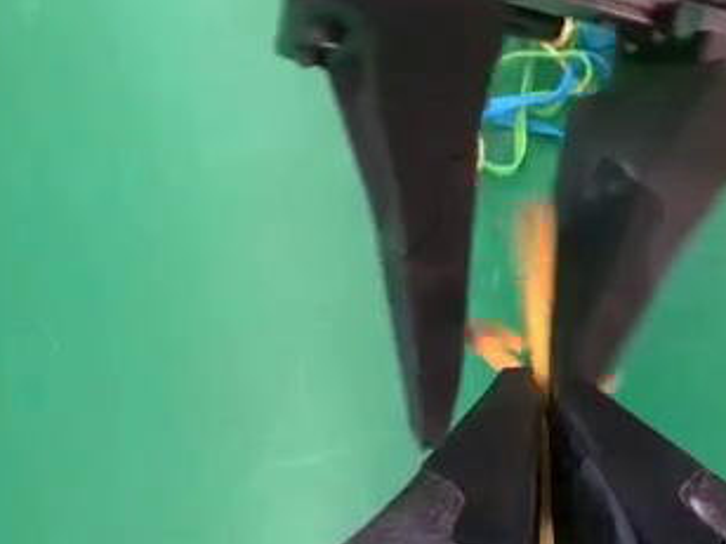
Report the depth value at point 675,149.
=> 12.4 cm.
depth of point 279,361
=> 30.5 cm.
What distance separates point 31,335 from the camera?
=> 32.3 cm.
